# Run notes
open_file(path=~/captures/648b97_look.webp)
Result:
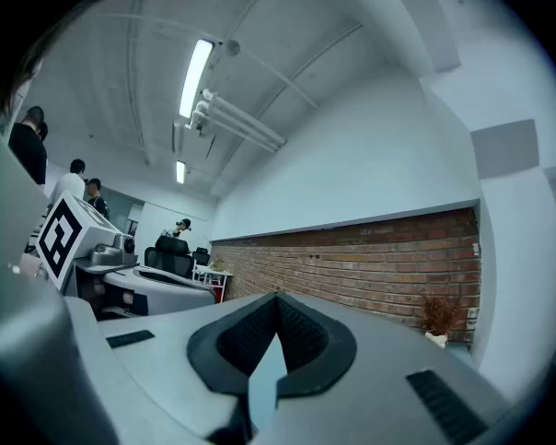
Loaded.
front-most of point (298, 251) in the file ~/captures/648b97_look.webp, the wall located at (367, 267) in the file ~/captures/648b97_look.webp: the wall located at (367, 267) in the file ~/captures/648b97_look.webp
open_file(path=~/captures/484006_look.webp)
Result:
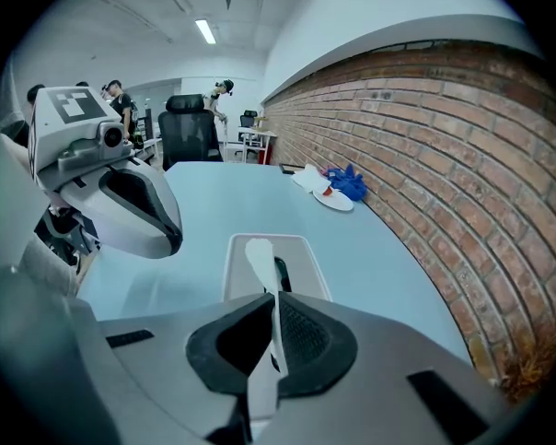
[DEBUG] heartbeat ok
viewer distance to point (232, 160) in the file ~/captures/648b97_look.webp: 9.8 feet
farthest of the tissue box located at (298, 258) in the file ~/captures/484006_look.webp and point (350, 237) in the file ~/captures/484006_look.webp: point (350, 237) in the file ~/captures/484006_look.webp
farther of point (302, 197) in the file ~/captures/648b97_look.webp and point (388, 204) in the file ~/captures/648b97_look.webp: point (302, 197) in the file ~/captures/648b97_look.webp
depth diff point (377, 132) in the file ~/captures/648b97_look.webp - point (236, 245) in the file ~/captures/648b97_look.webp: -6.1 feet
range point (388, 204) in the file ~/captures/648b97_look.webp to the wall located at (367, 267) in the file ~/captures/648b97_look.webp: 1.3 feet
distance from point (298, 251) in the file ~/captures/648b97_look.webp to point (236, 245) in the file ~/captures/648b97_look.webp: 5.6 feet
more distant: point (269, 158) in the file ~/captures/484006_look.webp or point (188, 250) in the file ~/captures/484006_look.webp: point (269, 158) in the file ~/captures/484006_look.webp
